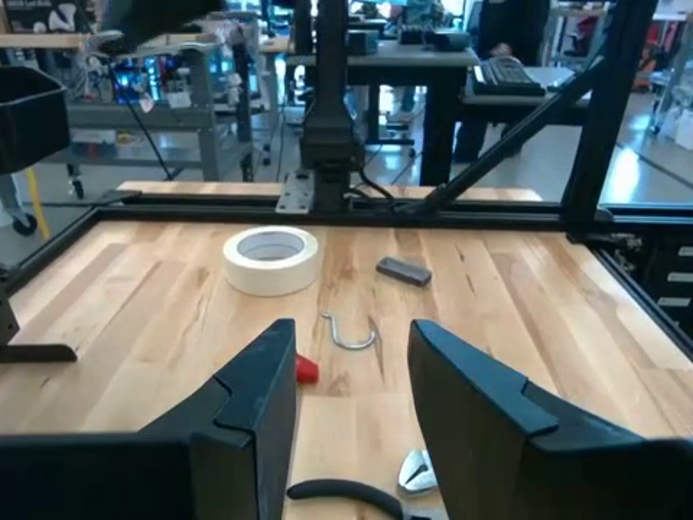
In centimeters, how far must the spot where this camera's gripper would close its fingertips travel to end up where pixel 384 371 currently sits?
33.6

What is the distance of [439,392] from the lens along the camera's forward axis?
0.285 ft

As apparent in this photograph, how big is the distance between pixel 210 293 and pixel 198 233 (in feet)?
0.572

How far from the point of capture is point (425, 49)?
119.5cm

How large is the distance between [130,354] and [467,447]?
1.437 ft

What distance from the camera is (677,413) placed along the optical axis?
15.68 inches

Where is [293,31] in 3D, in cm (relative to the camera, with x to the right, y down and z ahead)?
(-13.2, -56.7, 115.4)

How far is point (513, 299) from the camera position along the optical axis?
54.7 cm

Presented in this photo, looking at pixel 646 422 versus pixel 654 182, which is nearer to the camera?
pixel 646 422

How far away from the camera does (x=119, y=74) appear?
210.3 centimetres

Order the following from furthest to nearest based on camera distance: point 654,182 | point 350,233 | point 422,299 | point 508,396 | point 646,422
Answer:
point 654,182
point 350,233
point 422,299
point 646,422
point 508,396

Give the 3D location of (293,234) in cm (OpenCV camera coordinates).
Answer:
(-6.8, -3.2, 59.7)

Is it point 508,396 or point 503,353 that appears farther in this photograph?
point 503,353

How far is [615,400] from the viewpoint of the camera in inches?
16.12

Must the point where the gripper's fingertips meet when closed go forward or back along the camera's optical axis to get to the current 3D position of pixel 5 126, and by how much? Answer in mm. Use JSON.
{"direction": "forward", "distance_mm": 145}

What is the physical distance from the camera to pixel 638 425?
38.6 cm

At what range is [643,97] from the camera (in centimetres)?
483.7

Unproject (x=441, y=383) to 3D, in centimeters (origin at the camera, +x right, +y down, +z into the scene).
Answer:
(1.7, 2.2, 8.6)

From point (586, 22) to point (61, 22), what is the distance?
15.380 feet

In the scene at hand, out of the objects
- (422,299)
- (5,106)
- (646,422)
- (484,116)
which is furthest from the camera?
(484,116)

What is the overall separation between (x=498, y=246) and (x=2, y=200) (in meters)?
2.837

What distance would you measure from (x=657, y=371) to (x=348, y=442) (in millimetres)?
299

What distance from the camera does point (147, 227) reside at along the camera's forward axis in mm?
702

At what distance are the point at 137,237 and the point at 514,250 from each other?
21.17 inches

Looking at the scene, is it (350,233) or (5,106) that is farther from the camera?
(350,233)

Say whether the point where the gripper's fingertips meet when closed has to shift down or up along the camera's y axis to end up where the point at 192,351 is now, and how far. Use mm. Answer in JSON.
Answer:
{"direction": "down", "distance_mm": 70}

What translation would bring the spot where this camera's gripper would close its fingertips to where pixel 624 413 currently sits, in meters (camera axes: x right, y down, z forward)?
(0.226, 0.107, 0.287)
